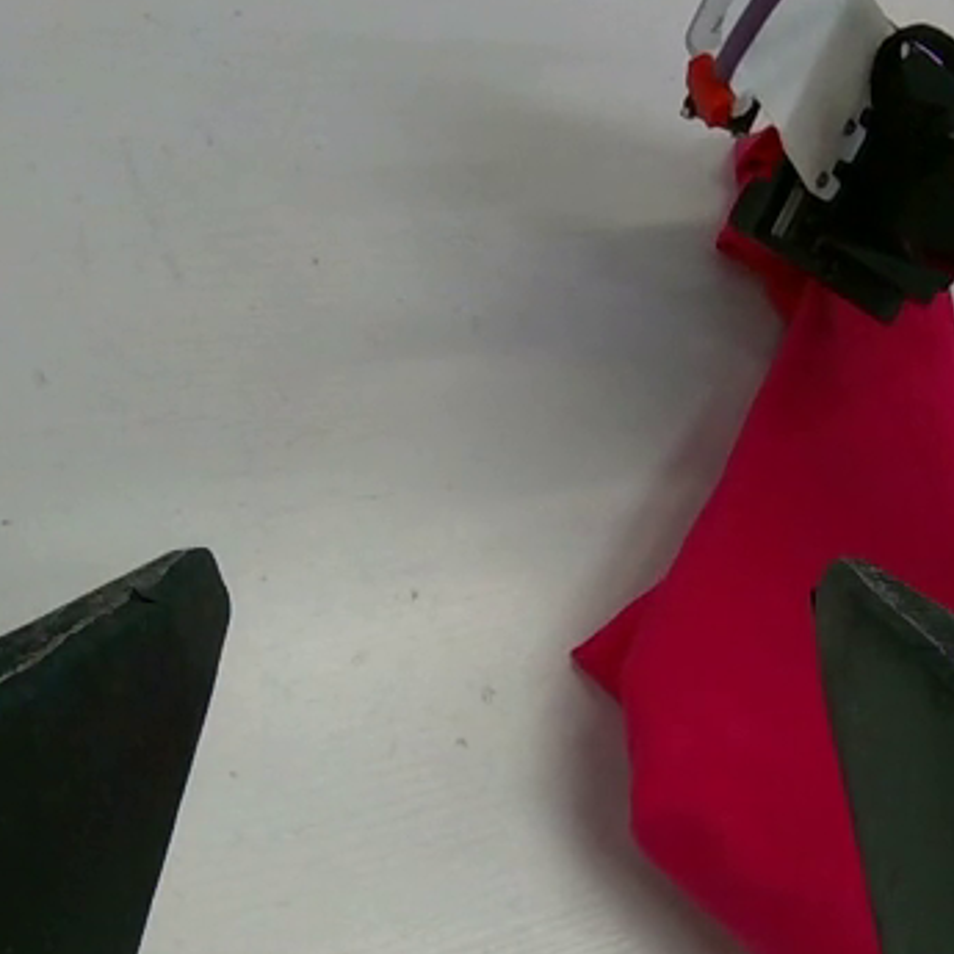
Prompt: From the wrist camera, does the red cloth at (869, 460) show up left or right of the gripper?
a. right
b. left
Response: a

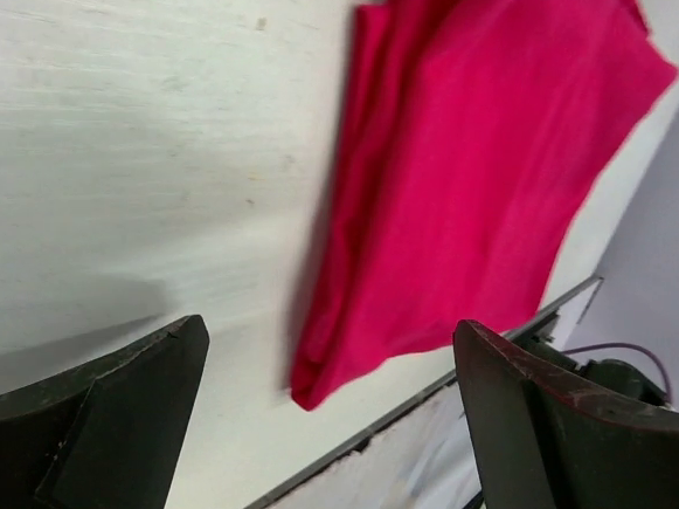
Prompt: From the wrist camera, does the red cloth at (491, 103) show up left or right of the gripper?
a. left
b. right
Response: b

